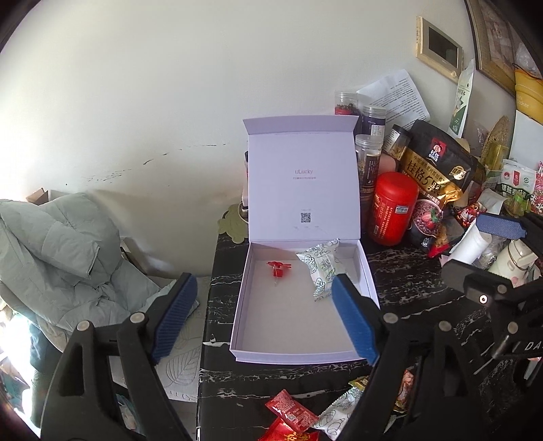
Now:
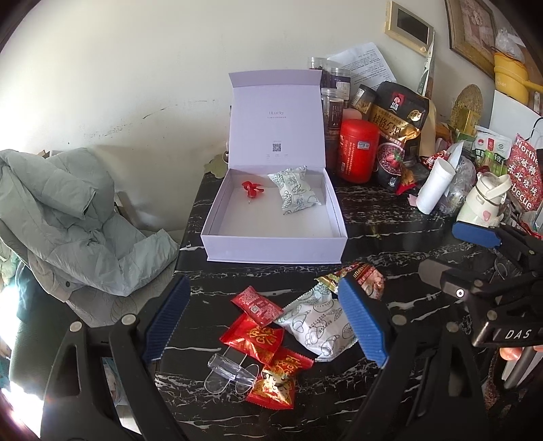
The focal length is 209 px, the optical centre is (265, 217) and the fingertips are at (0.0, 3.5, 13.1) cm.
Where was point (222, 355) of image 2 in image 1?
out of view
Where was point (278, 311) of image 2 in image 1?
[313, 419]
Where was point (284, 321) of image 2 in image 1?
[319, 427]
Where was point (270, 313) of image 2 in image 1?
[307, 421]
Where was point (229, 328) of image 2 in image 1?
[266, 430]
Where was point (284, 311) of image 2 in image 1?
[319, 418]
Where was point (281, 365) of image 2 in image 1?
out of view
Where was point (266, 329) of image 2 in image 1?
[303, 435]
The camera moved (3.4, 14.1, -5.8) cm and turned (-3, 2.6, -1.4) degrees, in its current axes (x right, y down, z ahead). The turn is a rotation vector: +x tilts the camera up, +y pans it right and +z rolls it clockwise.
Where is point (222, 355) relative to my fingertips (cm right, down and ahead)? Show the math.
Same point in image 1: out of view, so can't triangulate
Estimated depth: about 21.2 cm
Right of the camera: about -5.2 cm
Down from the camera: about 17.1 cm
Offset = (right, down, depth) - fingertips = (-5.2, 17.1, 21.2) - (0.0, 3.5, 13.1) = (-5.2, 13.6, 8.1) cm
Between the fingers? no
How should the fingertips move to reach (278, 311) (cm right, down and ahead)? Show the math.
Same point in image 1: (313, 419)
Lens distortion: too large to triangulate
Estimated depth: about 24.6 cm
Right of the camera: about 1.7 cm
Down from the camera: about 12.0 cm
Offset = (right, down, depth) - fingertips = (1.7, 12.0, 24.6) - (0.0, 3.5, 13.1) = (1.7, 8.5, 11.5) cm
Between the fingers? no
